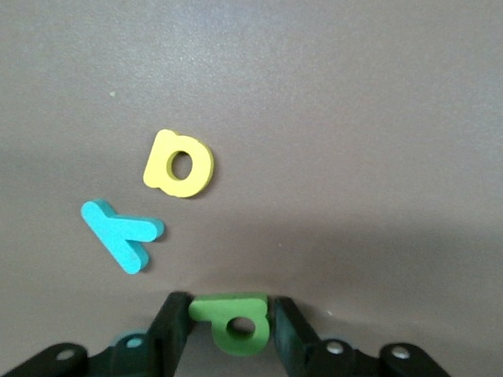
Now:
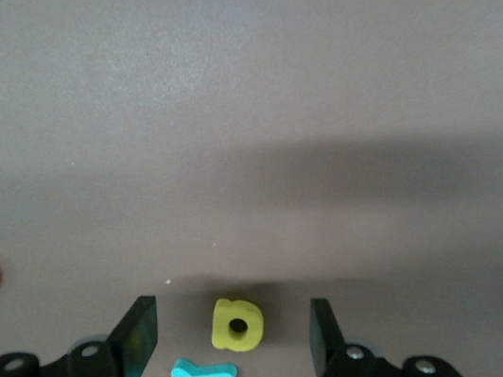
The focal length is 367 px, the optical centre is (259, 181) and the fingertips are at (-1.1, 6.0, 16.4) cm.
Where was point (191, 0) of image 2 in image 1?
out of view
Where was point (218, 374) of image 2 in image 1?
[140, 222]
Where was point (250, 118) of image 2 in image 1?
out of view
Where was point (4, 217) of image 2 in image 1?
out of view
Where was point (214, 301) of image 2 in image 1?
[157, 130]
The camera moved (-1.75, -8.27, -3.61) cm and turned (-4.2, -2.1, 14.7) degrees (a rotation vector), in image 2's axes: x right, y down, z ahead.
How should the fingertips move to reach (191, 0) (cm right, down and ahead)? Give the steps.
In image 1: out of view, so can't triangulate
Depth ≈ 16.4 cm
Right of the camera = (x − centre x) × depth ÷ focal length = (191 − 259) × 16.4 ÷ 367 = -3.0 cm
Down from the camera = (y − centre y) × depth ÷ focal length = (0 − 181) × 16.4 ÷ 367 = -8.1 cm
Offset = (right, down, depth) − fingertips = (-3.0, -8.1, 16.4) − (-1.1, 6.0, 16.4) = (-1.9, -14.1, 0.0) cm
Between the fingers? no
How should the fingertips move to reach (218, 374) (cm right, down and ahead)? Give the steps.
In image 1: (140, 222)
Lens distortion: small
Corrected for the turn = (140, 222) rotated by (4.2, 2.1, -14.7) degrees = (166, 221)
Disparity in y = 221 − 374 = -153 px
Pixels from centre = 221 − 181 = 40 px
Depth = (focal length × move down − pixels from centre × move ahead) ÷ disparity = (367 × (-8.27) − 40 × (-3.61)) ÷ (-153) = (-3035.09 − (-144.4)) ÷ (-153) = -2890.69 ÷ (-153) = 18.9 cm
Right of the camera = (x − centre x) × depth ÷ focal length = (218 − 259) × 18.9 ÷ 367 = -2.1 cm
Down from the camera = (y − centre y) × depth ÷ focal length = (374 − 181) × 18.9 ÷ 367 = 9.9 cm
Offset = (right, down, depth) − fingertips = (-2.1, 9.9, 18.9) − (-1.1, 6.0, 16.4) = (-1.0, 3.9, 2.5) cm
Between the fingers? no
